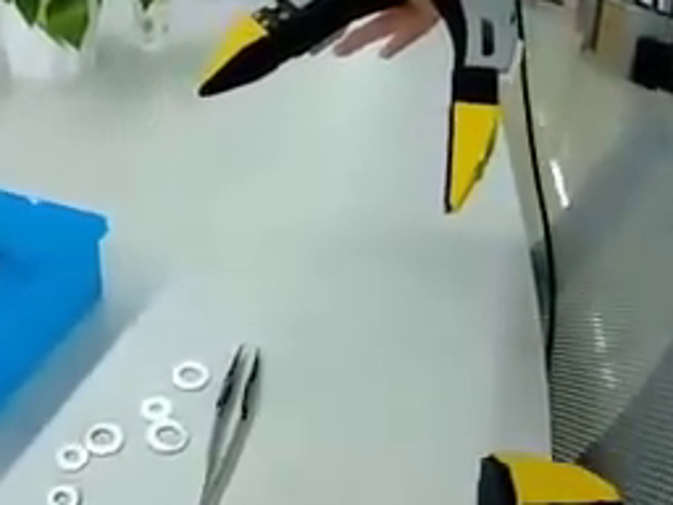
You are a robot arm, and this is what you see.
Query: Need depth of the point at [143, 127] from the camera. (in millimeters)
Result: 548mm.
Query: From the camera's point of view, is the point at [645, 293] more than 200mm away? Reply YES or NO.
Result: YES.
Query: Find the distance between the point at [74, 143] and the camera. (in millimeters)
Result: 496mm.
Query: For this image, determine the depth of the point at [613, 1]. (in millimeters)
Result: 4840mm.
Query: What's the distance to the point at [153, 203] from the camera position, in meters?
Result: 0.419m.
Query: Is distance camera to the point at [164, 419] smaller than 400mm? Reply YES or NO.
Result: YES.
